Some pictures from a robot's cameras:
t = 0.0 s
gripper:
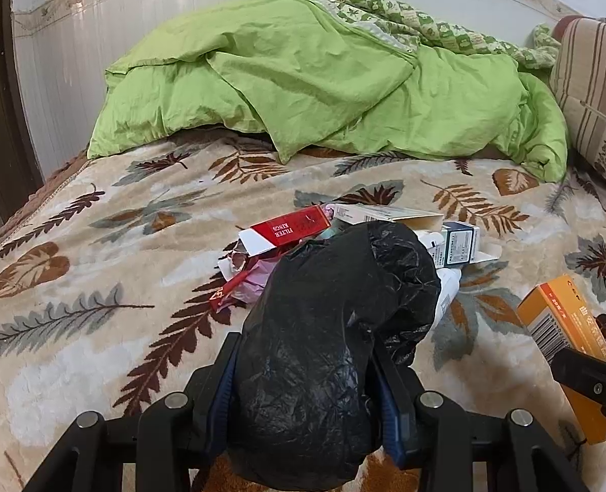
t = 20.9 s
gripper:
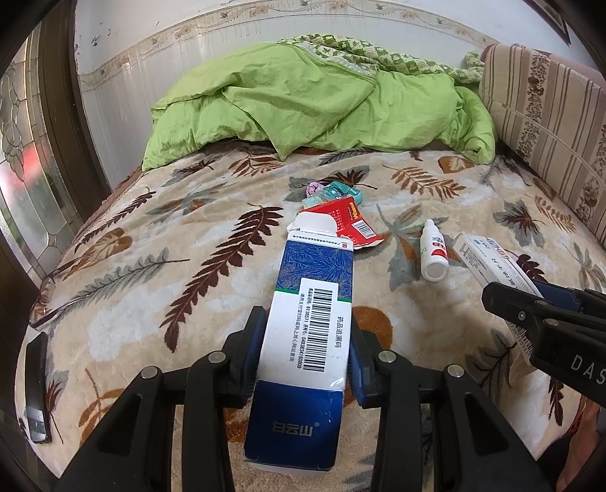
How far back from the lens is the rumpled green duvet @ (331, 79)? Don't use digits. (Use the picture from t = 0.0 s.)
four hundred seventy-nine millimetres
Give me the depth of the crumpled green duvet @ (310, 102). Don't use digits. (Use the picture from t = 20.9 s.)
four hundred fifty-four millimetres
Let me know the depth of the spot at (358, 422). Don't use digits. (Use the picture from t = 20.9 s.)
one hundred eighteen millimetres
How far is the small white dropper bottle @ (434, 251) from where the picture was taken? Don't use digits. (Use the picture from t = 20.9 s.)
two hundred four millimetres
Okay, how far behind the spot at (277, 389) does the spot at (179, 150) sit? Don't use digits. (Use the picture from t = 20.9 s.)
four hundred fifty-seven millimetres
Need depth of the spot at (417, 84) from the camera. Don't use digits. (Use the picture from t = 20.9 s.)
four hundred eighty-three millimetres
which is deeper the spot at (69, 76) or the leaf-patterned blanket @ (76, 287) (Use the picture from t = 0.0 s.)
the spot at (69, 76)
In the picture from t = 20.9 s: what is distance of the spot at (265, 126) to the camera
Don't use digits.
four hundred fifty-three millimetres
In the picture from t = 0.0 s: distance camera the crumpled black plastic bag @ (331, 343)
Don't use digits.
eighty-three millimetres
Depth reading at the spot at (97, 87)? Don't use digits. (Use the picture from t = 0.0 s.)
seven hundred nine millimetres
